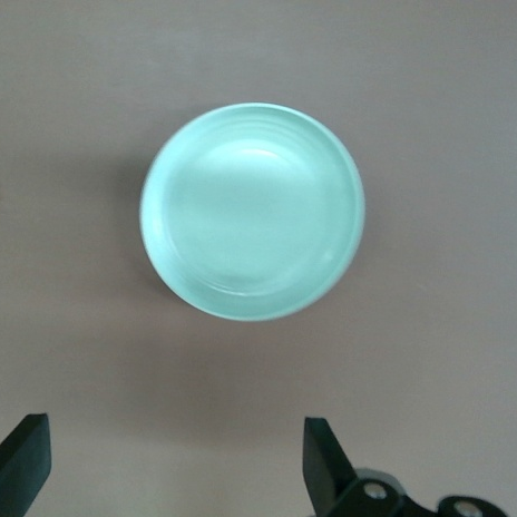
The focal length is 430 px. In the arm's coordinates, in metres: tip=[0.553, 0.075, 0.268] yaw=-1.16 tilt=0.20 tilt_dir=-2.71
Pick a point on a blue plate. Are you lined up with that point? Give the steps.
Blue plate: pixel (252, 216)
Spot straight below the gripper: (193, 245)
Gap right in the picture ≈ 0.056 m
Gap up in the picture ≈ 0.027 m
Picture right, in the arm's axes = (cos(yaw), sin(yaw)) = (cos(-1.16), sin(-1.16)) = (0.399, -0.917)
Picture up, in the arm's axes = (-sin(yaw), cos(yaw)) = (0.917, 0.399)
Move = gap right × picture right + gap up × picture up = 0.056 × (0.399, -0.917) + 0.027 × (0.917, 0.399) = (0.047, -0.041) m
Goal = tip + move = (0.553, 0.075) + (0.047, -0.041) = (0.600, 0.034) m
Distance to move = √(0.047² + (-0.041)²) = 0.062 m
Lined up (within 0.02 m)? 0.062 ≥ 0.02, so no
